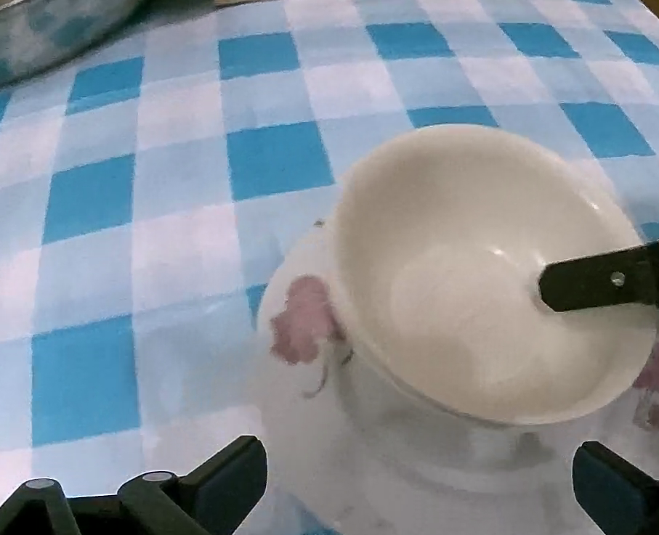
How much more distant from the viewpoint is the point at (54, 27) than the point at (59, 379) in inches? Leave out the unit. 4
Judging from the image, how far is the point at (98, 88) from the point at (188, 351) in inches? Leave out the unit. 9
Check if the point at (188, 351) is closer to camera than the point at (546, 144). Yes.
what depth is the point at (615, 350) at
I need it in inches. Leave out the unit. 6
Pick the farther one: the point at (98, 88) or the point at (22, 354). point at (98, 88)
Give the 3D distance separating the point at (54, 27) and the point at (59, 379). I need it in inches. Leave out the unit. 10
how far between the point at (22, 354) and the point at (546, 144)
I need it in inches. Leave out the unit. 12
